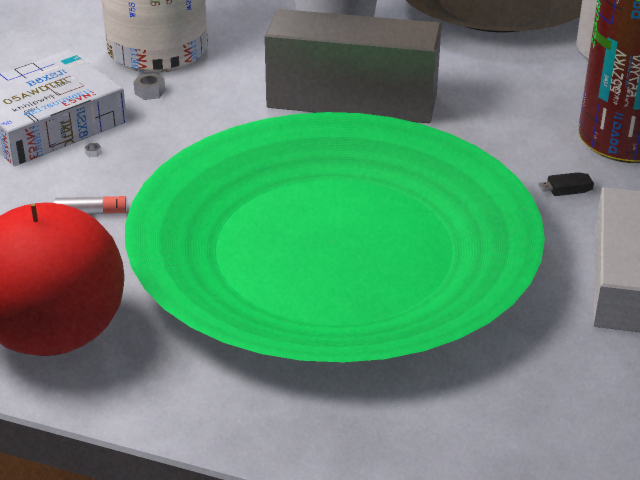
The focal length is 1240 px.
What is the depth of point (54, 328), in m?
0.630
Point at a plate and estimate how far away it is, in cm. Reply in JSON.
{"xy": [334, 237], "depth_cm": 74.8}
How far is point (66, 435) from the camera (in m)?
0.624
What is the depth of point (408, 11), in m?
0.995
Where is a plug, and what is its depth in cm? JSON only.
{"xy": [567, 184], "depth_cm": 78.7}
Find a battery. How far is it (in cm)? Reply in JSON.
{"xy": [96, 204], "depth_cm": 76.6}
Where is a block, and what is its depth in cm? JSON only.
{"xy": [352, 64], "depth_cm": 84.1}
